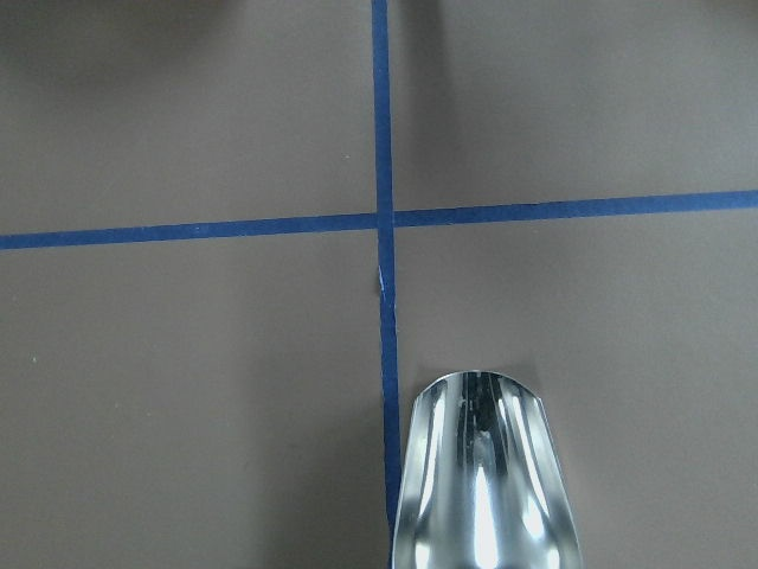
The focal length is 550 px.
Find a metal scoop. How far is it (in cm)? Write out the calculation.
Position in the image: (482, 494)
Edges: (404, 470), (559, 470)
Size in the image = 559 - 404 = 155 px
True size ≈ 8.7 cm
Depth = focal length * true size / size in the image = 550 * 8.7 / 155 = 30.9 cm
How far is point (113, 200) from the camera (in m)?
0.367
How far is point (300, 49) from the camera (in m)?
0.354
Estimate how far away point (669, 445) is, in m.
0.312
